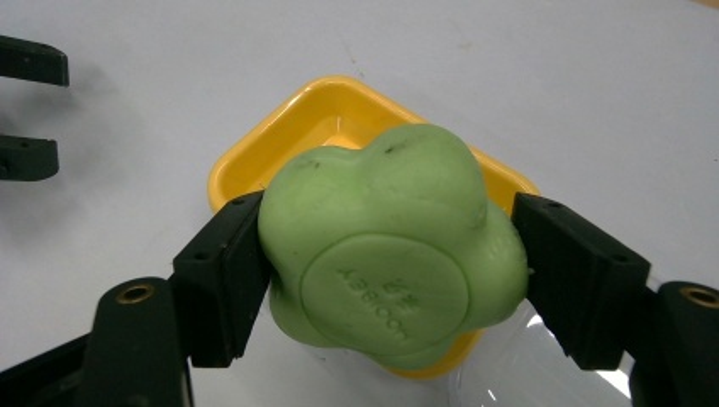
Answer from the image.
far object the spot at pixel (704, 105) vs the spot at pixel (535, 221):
spot at pixel (704, 105)
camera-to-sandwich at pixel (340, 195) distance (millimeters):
Not visible
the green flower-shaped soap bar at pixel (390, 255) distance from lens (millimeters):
72
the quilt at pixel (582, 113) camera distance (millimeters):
No quilt visible
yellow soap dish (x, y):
(255, 144)
